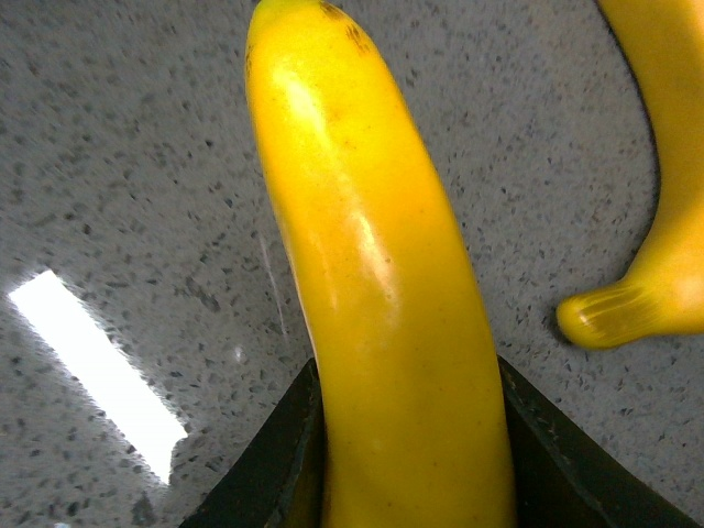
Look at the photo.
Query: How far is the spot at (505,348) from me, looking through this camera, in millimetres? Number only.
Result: 135
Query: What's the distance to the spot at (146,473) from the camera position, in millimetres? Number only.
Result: 108
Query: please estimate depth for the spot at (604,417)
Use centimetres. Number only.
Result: 13.6
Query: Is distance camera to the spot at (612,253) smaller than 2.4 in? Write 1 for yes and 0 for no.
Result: 0
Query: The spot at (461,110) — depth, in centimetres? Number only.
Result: 15.4
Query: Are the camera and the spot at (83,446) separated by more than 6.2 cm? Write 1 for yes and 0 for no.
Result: 1
